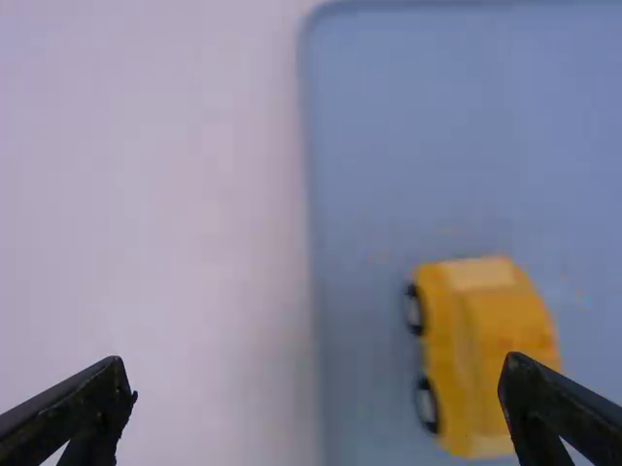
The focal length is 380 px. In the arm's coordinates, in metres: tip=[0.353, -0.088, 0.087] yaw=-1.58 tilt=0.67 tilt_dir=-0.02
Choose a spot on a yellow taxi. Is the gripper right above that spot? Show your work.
Yellow taxi: at (471, 345)
Spot straight below the gripper: (313, 346)
Offset right in the image ≈ 0.069 m
Offset up in the image ≈ 0.003 m
Image right, in the arm's axes = (cos(yaw), sin(yaw)) = (cos(-1.58), sin(-1.58)) = (-0.009, -1.000)
Image up, in the arm's axes = (-sin(yaw), cos(yaw)) = (1.000, -0.009)
Move = offset right * image right + offset up * image up = 0.069 * (-0.009, -1.000) + 0.003 * (1.000, -0.009) = (0.002, -0.069) m
New position = tip + move = (0.353, -0.088) + (0.002, -0.069) = (0.355, -0.157) m
Length of the move = sqrt(0.002^2 + (-0.069)^2) = 0.069 m
Lined up (within 0.02 m)? 0.069 >= 0.02, so no
